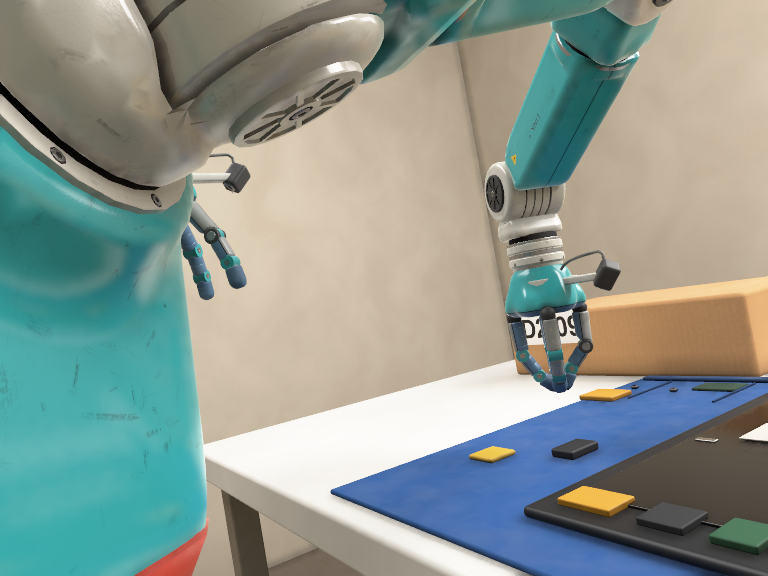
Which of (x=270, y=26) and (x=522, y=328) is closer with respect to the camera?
(x=270, y=26)

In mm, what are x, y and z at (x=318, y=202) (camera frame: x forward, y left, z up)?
(2599, 291, 380)

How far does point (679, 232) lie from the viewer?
226.1 cm

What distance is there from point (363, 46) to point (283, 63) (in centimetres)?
3.5

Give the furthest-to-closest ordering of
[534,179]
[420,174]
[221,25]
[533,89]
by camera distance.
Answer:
[420,174] > [534,179] > [533,89] > [221,25]

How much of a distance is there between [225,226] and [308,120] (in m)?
2.213

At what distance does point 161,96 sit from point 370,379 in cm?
250.1

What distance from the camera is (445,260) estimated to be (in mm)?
2940

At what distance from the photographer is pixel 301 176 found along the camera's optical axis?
8.429ft

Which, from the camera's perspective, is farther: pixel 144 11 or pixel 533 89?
pixel 533 89

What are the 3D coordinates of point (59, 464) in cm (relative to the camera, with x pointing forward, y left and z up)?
(18.0, 10.0, -5.5)

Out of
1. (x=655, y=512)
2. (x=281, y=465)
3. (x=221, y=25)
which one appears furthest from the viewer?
(x=281, y=465)

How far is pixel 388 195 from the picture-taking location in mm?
2802

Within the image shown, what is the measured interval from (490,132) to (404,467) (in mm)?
2602

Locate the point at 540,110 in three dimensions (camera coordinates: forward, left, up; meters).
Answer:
(0.534, -0.143, 0.162)

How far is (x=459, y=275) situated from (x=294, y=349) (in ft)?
3.202

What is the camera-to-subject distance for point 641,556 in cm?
39.3

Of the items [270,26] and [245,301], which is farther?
[245,301]

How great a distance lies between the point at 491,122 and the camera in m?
3.019

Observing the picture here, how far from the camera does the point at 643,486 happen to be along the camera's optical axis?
0.480 meters

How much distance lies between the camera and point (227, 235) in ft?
7.752

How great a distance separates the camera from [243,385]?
232.7 cm

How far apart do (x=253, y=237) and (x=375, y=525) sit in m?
1.994
